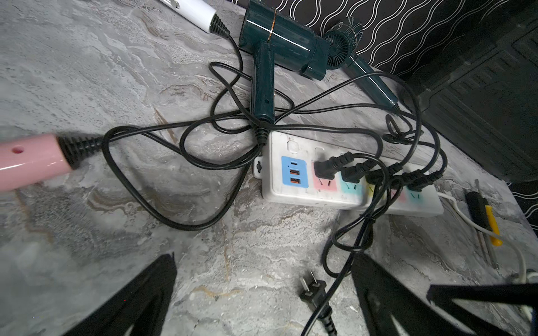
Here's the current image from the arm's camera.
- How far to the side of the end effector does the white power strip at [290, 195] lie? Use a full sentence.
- The left-right offset of the white power strip at [290, 195] with respect to the end effector is 2.8 cm right.
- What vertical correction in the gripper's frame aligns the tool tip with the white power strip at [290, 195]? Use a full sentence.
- For the arm to point straight at the white power strip at [290, 195], its up/down shift in the gripper's own frame is 3.8 cm down.
